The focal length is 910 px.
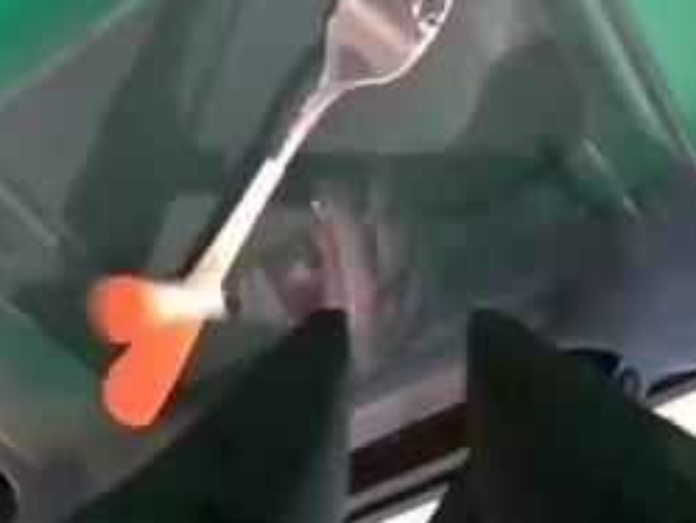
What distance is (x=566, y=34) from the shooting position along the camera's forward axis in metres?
0.239

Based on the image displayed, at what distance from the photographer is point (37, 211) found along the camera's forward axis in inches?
10.21

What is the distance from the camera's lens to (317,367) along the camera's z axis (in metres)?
0.088

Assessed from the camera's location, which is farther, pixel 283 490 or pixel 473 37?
pixel 473 37

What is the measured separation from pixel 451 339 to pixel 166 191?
109mm

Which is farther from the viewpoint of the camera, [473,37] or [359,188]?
[359,188]

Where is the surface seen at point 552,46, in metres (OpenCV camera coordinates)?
(0.055, -0.058, 0.241)

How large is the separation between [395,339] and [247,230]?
0.222 ft

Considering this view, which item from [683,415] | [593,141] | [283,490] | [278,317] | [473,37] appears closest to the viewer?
[283,490]

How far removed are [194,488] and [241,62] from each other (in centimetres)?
18.4

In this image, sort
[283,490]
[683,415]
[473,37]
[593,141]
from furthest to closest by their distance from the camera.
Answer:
[683,415]
[593,141]
[473,37]
[283,490]

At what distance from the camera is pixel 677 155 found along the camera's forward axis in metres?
0.261

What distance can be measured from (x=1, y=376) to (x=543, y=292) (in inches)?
7.04

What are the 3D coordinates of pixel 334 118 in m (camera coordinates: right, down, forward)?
(-0.004, -0.040, 0.249)

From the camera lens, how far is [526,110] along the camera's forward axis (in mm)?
253

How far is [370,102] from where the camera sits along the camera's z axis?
0.246 m

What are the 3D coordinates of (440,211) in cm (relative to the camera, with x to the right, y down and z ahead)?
(2.7, -1.6, 27.2)

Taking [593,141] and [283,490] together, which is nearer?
[283,490]

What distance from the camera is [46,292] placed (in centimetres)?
27.8

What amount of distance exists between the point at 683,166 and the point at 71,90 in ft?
0.565

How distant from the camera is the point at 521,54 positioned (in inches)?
9.51

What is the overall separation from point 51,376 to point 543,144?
174 mm

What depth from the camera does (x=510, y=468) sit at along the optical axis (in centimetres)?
9.3
